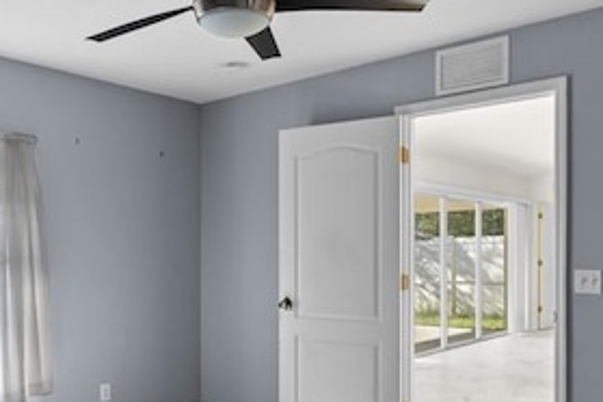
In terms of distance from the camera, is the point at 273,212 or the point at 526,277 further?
the point at 526,277

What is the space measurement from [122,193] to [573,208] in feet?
9.77

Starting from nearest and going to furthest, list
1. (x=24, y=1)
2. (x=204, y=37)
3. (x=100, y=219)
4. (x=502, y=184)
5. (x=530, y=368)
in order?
(x=24, y=1)
(x=204, y=37)
(x=100, y=219)
(x=530, y=368)
(x=502, y=184)

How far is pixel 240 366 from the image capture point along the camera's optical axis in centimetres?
481

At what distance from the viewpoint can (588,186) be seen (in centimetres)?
340

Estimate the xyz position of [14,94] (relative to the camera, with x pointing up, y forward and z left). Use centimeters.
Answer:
(68, 403, 187)

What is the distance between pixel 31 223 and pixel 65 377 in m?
1.09

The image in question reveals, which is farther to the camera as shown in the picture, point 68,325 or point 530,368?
point 530,368

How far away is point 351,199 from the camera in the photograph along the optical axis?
4158mm

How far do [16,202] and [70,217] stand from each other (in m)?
0.46

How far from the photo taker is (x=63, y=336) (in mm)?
4148

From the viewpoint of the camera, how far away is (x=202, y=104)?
528cm

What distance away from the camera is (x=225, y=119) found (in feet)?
16.8

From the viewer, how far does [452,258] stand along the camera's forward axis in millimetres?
9332

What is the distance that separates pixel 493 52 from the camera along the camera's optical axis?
3745 mm

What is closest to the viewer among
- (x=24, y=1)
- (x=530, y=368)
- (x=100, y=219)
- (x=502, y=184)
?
(x=24, y=1)

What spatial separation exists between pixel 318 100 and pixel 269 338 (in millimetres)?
1760

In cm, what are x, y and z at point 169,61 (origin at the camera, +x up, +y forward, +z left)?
(88, 412, 86)

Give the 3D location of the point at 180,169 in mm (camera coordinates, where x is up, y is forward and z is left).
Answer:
(238, 5083, 991)

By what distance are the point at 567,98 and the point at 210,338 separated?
3.09 metres

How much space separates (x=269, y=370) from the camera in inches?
183

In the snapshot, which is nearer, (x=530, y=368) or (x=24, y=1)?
(x=24, y=1)

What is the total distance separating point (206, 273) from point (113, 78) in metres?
1.68
